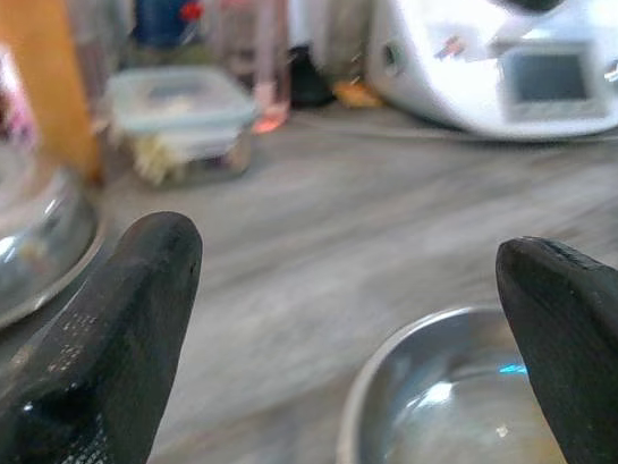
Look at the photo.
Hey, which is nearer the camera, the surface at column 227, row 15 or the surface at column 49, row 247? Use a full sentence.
Depth-wise, of the surface at column 227, row 15 and the surface at column 49, row 247, the nearer is the surface at column 49, row 247.
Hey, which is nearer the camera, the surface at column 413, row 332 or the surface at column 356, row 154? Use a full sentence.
Depth-wise, of the surface at column 413, row 332 and the surface at column 356, row 154, the nearer is the surface at column 413, row 332.
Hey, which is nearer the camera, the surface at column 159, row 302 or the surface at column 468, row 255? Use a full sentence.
Depth-wise, of the surface at column 159, row 302 and the surface at column 468, row 255, the nearer is the surface at column 159, row 302.
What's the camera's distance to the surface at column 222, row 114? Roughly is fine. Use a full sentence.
The surface at column 222, row 114 sits 335 mm from the camera.
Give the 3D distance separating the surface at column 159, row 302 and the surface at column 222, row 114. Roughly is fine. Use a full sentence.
The surface at column 222, row 114 lies at a distance from the surface at column 159, row 302 of about 281 mm.
